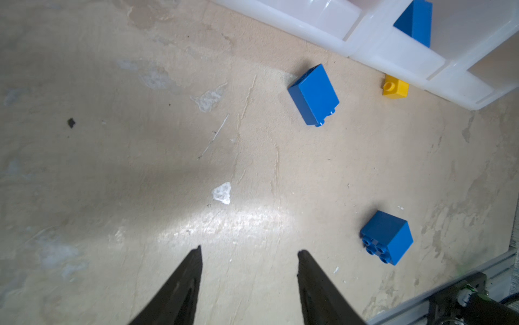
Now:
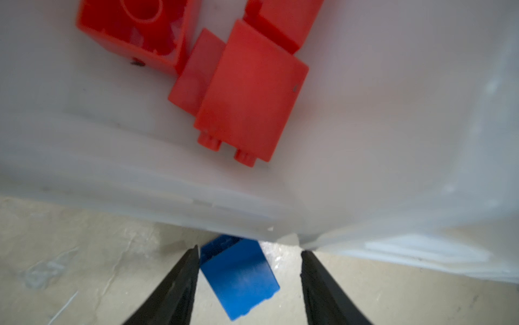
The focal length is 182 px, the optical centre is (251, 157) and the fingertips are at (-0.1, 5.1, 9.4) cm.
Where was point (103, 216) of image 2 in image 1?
[239, 62]
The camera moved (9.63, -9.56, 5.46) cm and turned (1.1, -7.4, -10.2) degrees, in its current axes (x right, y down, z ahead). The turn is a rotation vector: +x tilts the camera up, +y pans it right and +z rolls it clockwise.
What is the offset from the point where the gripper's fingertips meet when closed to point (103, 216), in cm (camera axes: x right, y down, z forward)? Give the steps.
Match in image 1: (239, 62)
Lens distortion: small
Without the rotation = (239, 62) rotated by (-1.1, 7.4, 10.2) degrees = (279, 67)
Disparity in x = 279 − 103 = 176 px
Pixels from centre = 279 − 251 = 28 px
Depth = (focal length × move right − pixels from centre × move ahead) / disparity = (182 × 9.63 − 28 × 5.46) / 176 = (1752.66 − 152.88) / 176 = 1599.78 / 176 = 9.1 cm
Right of the camera ≈ -7.3 cm
Down from the camera ≈ 2.8 cm
Offset = (right, down, depth) − fingertips = (-7.3, 2.8, 9.1) − (-0.1, 5.1, 9.4) = (-7.2, -2.3, -0.3) cm
Is that point where the fingertips would close? no
